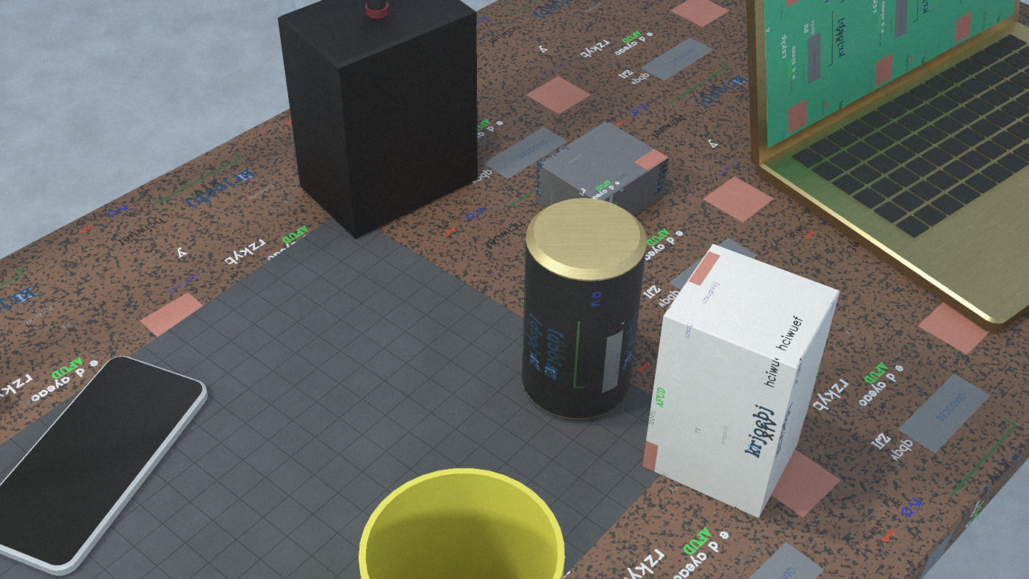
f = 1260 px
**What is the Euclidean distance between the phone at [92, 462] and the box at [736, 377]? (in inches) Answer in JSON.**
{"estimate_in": 14.2}

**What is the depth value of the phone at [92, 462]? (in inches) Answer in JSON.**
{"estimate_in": 27.9}

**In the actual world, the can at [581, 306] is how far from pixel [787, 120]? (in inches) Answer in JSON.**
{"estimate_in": 12.2}

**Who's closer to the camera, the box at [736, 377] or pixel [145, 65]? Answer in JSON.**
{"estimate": "box at [736, 377]"}

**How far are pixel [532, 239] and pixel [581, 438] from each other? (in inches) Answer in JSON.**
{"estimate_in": 5.2}

